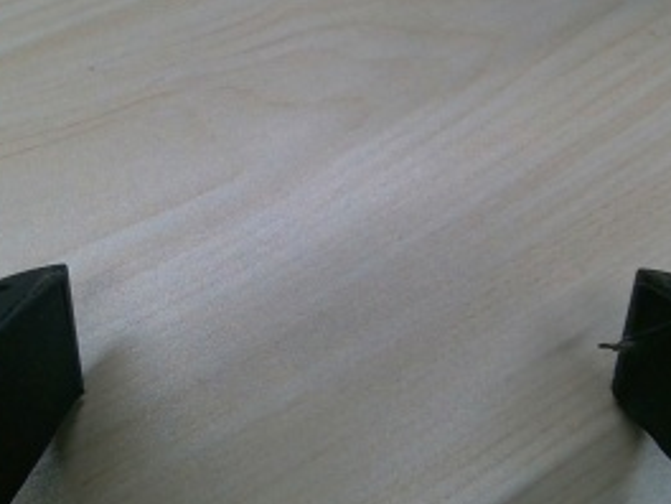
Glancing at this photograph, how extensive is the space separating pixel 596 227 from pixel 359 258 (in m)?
0.050

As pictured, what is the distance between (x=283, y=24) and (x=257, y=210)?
54 millimetres

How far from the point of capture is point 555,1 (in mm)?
149

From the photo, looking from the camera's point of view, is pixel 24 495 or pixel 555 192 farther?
pixel 555 192

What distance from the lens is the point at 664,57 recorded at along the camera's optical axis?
142 millimetres

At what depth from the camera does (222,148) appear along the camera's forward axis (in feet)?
0.401

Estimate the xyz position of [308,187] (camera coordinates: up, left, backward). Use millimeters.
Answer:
(14, 6, -119)

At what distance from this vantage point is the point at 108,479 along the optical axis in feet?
0.302

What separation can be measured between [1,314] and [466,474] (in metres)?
0.078

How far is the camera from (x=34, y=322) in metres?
0.073

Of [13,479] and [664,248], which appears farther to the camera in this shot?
[664,248]

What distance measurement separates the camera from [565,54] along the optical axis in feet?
0.461

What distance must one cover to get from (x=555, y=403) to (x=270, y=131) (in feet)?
0.265

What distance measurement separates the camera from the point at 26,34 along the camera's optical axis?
5.25 inches

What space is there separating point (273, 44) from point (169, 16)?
2.8 cm

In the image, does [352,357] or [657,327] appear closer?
[657,327]

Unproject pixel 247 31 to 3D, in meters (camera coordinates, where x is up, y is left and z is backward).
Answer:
(0.055, 0.022, -0.138)

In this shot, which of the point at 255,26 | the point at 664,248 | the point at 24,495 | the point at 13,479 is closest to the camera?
the point at 13,479

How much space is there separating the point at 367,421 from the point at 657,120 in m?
0.097

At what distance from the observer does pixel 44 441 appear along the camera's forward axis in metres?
0.075

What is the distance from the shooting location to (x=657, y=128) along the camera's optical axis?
13.2 centimetres

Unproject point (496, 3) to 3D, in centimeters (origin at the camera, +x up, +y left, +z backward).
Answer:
(6.4, -4.2, -14.7)

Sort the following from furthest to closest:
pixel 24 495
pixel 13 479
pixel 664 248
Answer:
pixel 664 248 → pixel 24 495 → pixel 13 479
